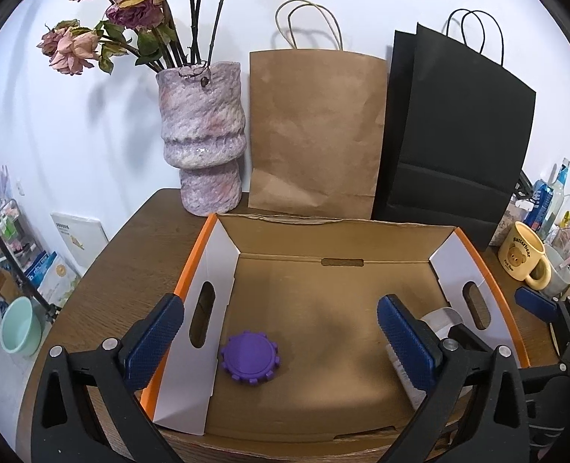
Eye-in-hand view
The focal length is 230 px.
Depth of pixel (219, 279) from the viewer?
23.0 cm

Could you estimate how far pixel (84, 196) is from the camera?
52.0 cm

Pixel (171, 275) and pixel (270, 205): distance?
19.2 cm

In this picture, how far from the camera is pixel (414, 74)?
19.6 cm

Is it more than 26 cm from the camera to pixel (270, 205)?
yes

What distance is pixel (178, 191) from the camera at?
43.5 cm

